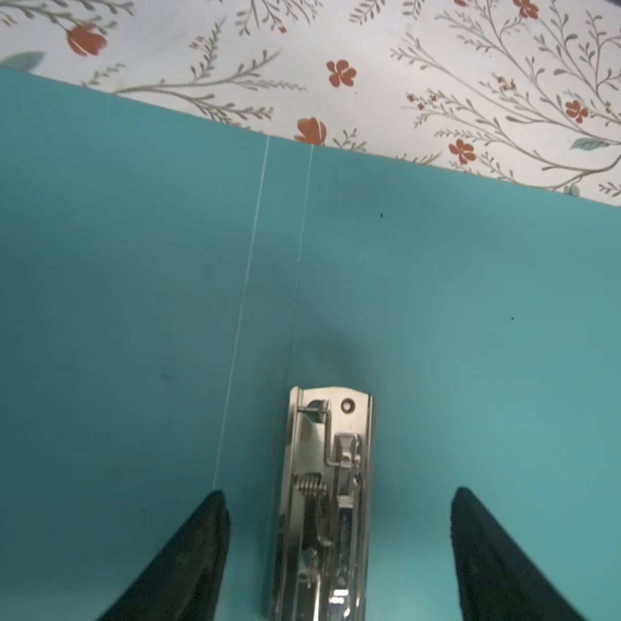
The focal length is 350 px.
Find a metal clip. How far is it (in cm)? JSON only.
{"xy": [322, 537], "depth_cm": 12.0}
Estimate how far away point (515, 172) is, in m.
0.190
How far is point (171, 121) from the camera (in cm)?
15.5
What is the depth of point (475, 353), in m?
0.156
